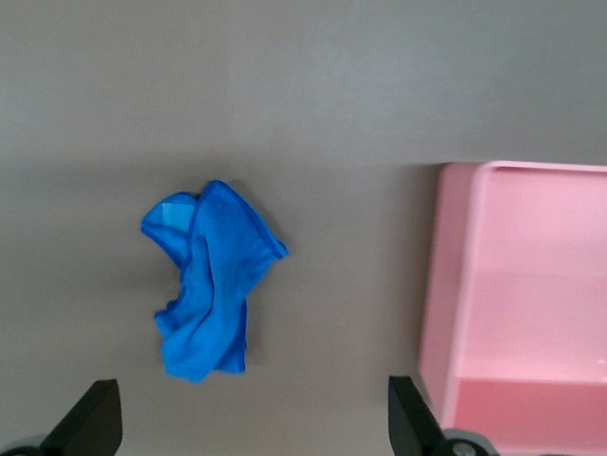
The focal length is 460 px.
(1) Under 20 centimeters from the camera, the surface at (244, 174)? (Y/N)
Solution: N.
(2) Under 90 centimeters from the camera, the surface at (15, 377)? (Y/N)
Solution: Y.
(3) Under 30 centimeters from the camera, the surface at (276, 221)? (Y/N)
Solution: N.
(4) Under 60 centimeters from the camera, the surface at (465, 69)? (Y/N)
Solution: Y.
